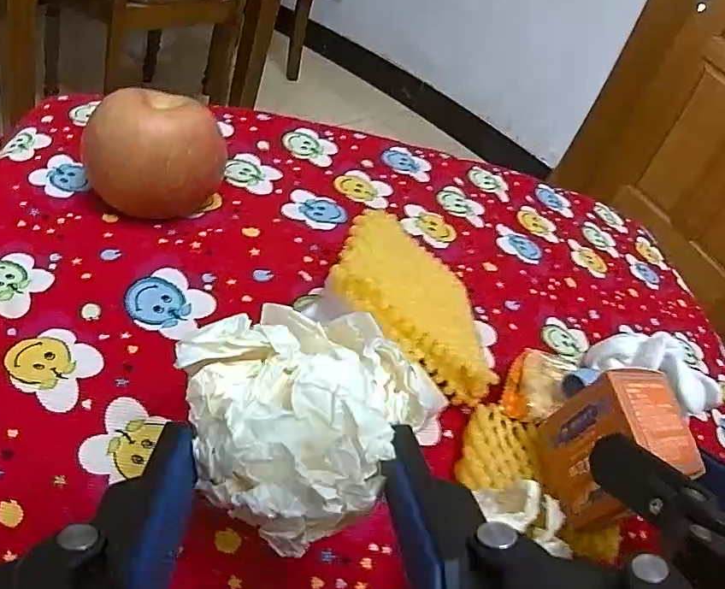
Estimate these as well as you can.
[request] What's the distance from my viewpoint to the carton @ (592, 424)? Answer in a sentence.
[reply] In camera coordinates, the carton @ (592, 424) has a depth of 179 mm.
[request] distance from camera to the red flowered tablecloth @ (28, 507)? Answer in a sentence.
[reply] The red flowered tablecloth @ (28, 507) appears at a camera distance of 136 mm.
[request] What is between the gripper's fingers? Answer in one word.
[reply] Paper
[request] what is distance of the crumpled cream paper ball @ (293, 421) to the camera
Answer in a sentence.
[reply] The depth at the crumpled cream paper ball @ (293, 421) is 102 mm.
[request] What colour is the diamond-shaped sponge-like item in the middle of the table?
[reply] It is yellow.
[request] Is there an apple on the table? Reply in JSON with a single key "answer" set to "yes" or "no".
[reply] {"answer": "yes"}
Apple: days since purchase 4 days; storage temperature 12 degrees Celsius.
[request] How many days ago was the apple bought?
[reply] The apple was bought 4 days ago.
